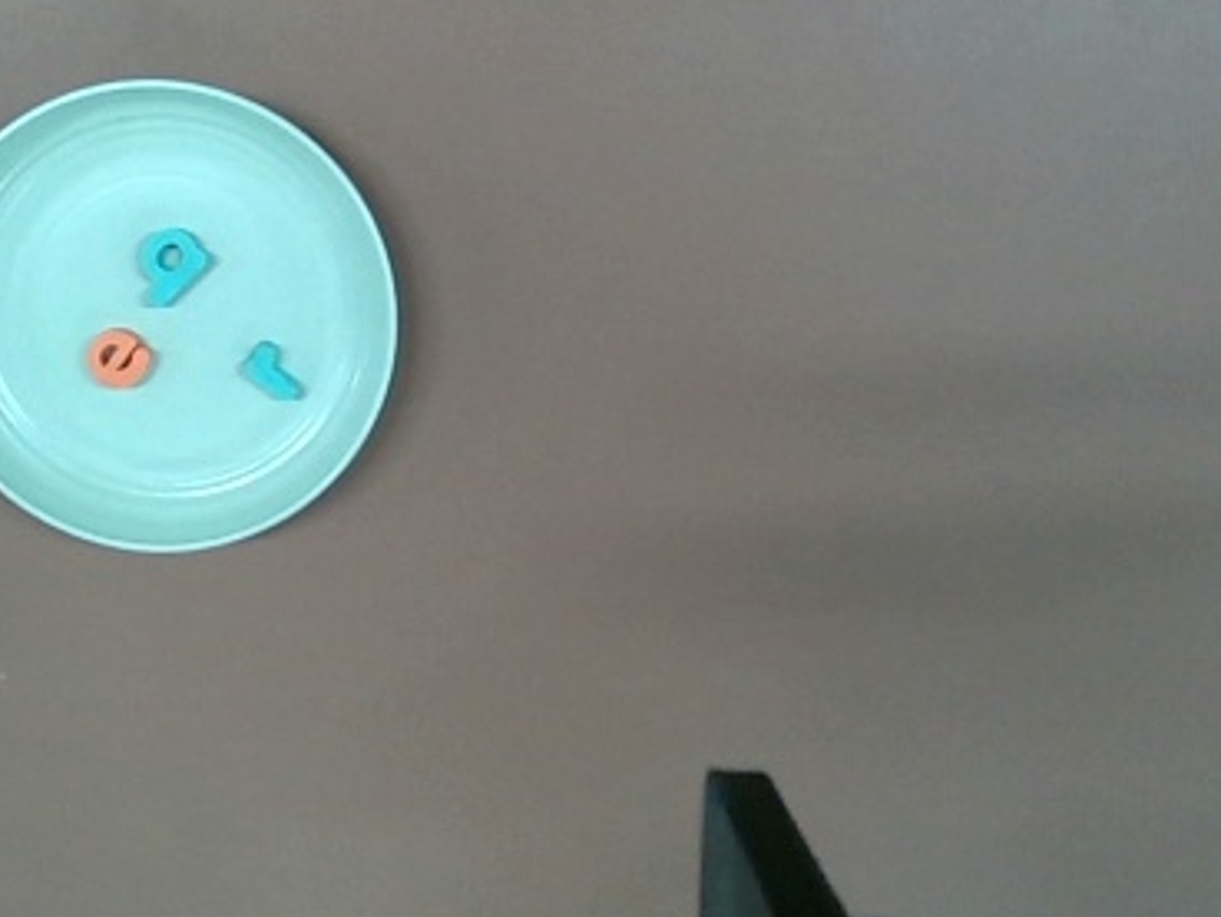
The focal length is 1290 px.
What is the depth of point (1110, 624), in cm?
58.0
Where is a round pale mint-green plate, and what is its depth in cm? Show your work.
Location: (173, 461)
Endpoints: (157, 81), (157, 551)
Apparent size = 551 - 81 = 470 px
Actual size ≈ 19.9 cm
Distance = focal length × actual size / apparent size = 1290 × 19.9 / 470 = 54.6 cm
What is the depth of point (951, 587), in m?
0.58
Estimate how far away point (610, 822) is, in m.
0.60
